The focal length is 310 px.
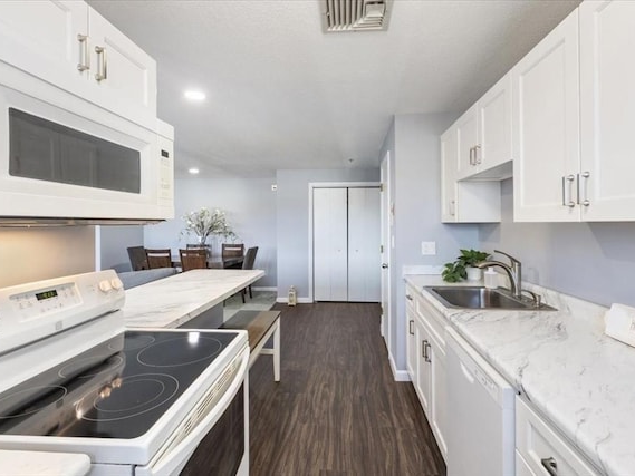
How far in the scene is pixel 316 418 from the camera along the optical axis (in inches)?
86.1

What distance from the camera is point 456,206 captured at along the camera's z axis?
7.56 feet

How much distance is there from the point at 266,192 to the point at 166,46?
192 inches

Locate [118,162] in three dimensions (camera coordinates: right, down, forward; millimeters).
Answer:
(-658, -251, 1042)

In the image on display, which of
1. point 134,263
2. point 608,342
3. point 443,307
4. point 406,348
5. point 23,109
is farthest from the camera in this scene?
point 134,263

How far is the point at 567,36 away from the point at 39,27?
1695 millimetres

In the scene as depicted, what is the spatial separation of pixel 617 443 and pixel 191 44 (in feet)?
7.46

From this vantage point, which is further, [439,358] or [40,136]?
[439,358]

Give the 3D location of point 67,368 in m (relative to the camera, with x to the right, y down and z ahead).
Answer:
(-0.79, 0.41, 1.00)

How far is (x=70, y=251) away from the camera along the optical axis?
133 centimetres

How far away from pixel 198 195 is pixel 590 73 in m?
6.71

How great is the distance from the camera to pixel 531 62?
134 centimetres

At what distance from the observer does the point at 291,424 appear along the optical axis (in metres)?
2.13

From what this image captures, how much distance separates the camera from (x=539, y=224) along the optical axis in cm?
181

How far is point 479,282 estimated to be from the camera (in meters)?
2.30

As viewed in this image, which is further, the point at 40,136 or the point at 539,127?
the point at 539,127

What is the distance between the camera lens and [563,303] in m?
1.55

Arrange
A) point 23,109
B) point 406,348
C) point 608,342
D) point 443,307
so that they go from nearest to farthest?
point 23,109 → point 608,342 → point 443,307 → point 406,348

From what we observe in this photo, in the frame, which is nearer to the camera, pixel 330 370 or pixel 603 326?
pixel 603 326

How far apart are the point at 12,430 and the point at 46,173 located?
1.94ft

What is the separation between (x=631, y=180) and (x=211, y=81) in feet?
7.53

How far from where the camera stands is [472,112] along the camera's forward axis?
197 centimetres

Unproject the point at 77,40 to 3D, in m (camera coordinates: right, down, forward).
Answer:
(-0.71, -0.58, 0.93)
